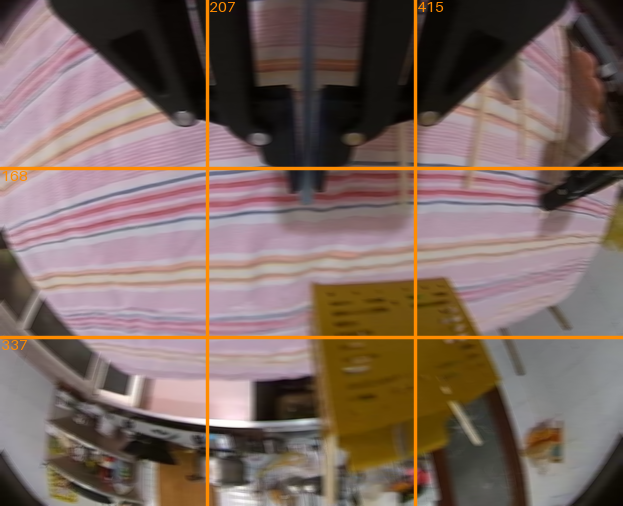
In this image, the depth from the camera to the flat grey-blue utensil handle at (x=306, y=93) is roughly 99 mm.
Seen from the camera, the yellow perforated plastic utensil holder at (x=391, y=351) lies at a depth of 170 mm.
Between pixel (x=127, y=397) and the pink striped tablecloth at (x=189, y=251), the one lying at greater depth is pixel (x=127, y=397).
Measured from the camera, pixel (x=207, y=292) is 200 mm away.
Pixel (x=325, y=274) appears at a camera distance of 208 mm.
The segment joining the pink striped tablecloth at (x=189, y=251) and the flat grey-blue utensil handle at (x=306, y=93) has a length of 139 mm.
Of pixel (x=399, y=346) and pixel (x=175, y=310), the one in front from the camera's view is pixel (x=399, y=346).
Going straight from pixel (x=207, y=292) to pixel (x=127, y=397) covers 1141 mm.
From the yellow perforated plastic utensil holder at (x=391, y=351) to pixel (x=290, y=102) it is 175 mm.
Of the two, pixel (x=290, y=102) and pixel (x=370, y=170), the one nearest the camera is pixel (x=290, y=102).
